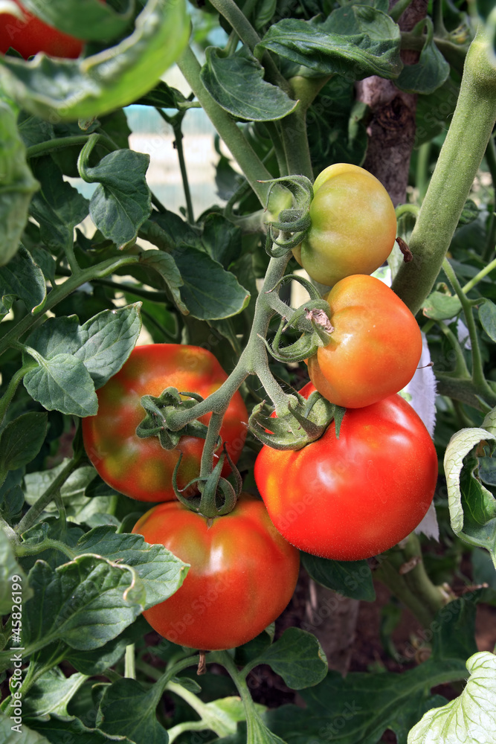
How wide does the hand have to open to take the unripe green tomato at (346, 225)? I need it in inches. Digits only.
1.9
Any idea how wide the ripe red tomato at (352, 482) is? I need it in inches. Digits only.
3.0
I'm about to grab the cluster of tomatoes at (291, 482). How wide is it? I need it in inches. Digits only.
5.7
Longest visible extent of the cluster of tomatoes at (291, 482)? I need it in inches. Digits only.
8.1
